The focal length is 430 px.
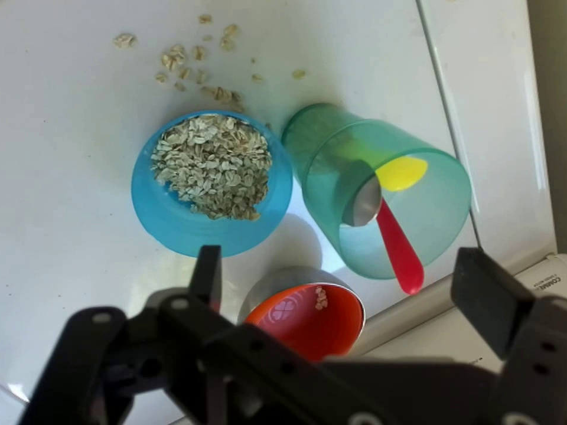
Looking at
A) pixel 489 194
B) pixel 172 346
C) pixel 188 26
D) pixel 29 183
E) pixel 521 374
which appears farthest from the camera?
pixel 489 194

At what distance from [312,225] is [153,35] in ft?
0.716

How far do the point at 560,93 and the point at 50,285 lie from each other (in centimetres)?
54.5

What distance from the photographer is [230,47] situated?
12.52 inches

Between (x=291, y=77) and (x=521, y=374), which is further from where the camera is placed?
(x=291, y=77)

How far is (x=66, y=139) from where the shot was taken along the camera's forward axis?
31.9cm

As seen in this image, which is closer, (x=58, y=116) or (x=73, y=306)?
(x=58, y=116)

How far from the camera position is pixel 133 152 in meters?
0.337

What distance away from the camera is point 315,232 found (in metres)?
0.426

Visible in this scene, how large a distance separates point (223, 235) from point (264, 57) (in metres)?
0.144

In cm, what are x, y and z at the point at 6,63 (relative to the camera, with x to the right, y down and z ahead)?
(-19.0, -10.3, 28.7)

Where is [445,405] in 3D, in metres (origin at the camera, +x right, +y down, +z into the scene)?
(0.031, 0.037, 0.085)

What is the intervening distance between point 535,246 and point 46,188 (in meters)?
0.519

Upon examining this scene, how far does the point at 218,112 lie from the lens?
0.294 metres

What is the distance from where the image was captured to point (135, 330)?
0.356ft

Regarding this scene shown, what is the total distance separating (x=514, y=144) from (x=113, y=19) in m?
0.378

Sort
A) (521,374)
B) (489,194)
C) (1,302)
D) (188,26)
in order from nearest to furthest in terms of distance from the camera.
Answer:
(521,374), (188,26), (1,302), (489,194)

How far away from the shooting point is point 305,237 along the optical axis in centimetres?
42.6

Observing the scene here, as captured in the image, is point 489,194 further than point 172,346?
Yes

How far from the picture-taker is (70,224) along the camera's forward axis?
0.352 metres

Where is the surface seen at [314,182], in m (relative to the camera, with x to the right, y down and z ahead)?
(0.021, -0.020, 0.298)

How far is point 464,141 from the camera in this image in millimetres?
423

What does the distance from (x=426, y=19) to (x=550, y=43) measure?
0.178 m
